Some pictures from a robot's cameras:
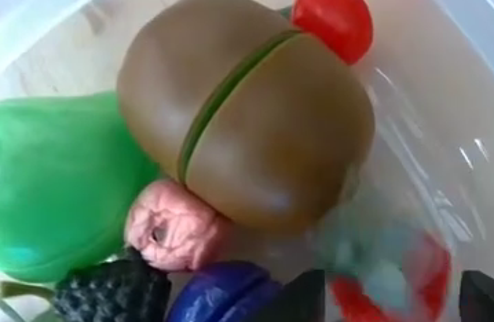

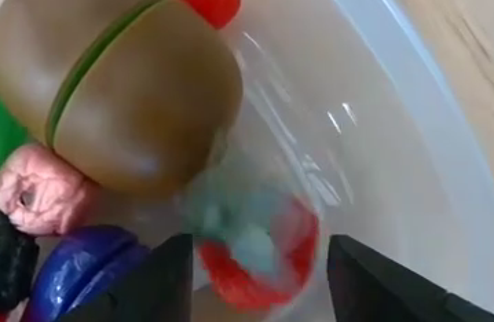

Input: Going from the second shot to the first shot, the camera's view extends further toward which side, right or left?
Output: Left
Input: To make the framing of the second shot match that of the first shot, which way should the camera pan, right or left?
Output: Left
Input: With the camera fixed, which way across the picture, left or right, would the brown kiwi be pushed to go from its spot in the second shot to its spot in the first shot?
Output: Right
